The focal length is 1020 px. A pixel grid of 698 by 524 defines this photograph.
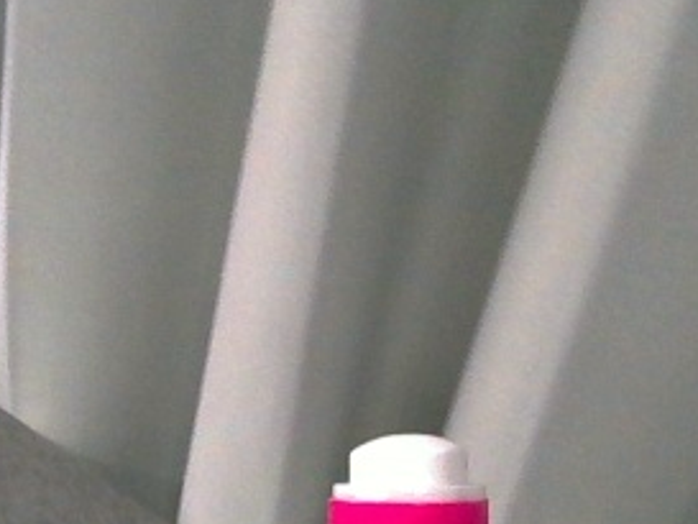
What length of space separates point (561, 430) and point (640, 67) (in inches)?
4.88

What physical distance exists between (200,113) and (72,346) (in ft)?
0.471

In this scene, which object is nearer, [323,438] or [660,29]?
[660,29]

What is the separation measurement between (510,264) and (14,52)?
24.1cm

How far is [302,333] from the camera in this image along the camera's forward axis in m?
0.398

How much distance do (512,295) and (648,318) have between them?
0.142ft

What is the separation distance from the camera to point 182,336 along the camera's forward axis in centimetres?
48.6

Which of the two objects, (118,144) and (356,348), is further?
(118,144)

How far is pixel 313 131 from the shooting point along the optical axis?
1.193ft

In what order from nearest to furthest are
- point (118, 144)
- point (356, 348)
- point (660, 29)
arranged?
1. point (660, 29)
2. point (356, 348)
3. point (118, 144)

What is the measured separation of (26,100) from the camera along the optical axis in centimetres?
45.2

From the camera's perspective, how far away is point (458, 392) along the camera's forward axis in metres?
0.382

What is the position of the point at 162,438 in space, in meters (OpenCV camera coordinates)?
(-0.096, 0.090, 0.512)

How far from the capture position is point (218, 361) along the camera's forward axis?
432mm

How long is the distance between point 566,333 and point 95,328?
0.845 feet

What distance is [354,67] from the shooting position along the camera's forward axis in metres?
0.352

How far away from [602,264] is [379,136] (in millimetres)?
99

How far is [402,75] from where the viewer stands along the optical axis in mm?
370

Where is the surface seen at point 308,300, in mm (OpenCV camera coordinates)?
(-16, 15, 391)

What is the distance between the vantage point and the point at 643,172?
0.998 ft

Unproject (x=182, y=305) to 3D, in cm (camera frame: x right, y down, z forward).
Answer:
(-7.9, 2.1, 48.1)

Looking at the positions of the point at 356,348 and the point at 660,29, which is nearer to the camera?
the point at 660,29

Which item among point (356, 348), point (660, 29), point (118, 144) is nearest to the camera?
point (660, 29)
